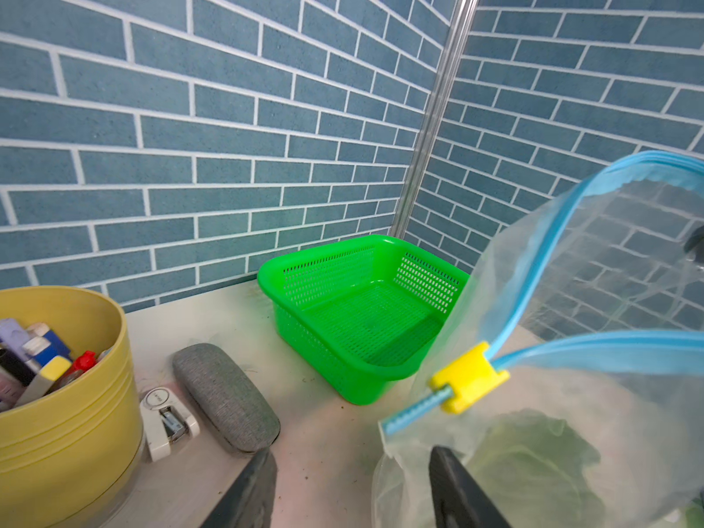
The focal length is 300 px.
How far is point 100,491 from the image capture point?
20.6cm

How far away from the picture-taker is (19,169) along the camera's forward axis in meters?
0.30

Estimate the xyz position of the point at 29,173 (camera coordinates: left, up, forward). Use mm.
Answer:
(329, 87, 308)

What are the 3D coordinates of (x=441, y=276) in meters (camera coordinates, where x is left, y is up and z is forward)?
(-0.181, -0.027, 0.602)

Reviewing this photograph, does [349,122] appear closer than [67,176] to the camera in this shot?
No

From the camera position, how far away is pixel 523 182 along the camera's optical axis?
26.94 inches

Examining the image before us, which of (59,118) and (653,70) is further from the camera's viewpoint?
(653,70)

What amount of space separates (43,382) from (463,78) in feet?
2.80

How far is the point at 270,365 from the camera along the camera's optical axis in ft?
1.32

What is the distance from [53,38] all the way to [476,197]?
75.6cm

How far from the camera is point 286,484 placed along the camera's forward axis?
0.919 feet

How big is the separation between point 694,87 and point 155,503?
894 mm

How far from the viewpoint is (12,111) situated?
0.28 m

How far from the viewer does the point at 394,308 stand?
0.59 metres

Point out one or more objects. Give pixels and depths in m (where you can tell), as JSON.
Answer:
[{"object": "yellow slider", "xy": [469, 377]}, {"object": "grey case", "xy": [224, 397], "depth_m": 0.306}, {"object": "white stapler", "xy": [166, 415], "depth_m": 0.290}]

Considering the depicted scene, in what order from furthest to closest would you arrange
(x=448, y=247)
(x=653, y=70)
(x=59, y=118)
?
(x=448, y=247) → (x=653, y=70) → (x=59, y=118)

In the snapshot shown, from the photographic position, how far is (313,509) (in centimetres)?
26.7

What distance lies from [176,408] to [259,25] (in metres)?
0.45
